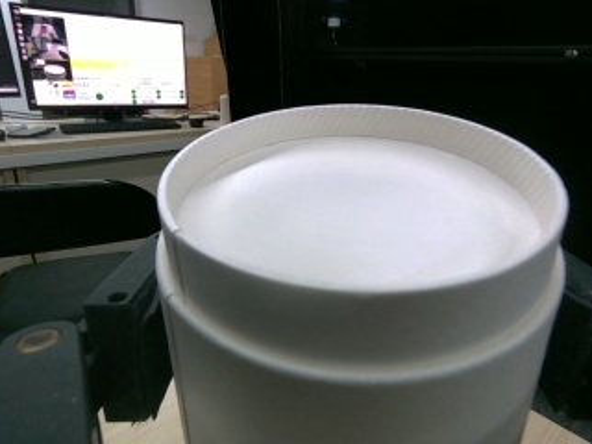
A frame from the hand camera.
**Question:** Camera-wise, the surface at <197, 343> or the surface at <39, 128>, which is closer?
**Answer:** the surface at <197, 343>

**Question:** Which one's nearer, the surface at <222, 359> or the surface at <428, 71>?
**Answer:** the surface at <222, 359>

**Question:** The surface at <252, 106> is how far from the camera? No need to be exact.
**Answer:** 5 ft

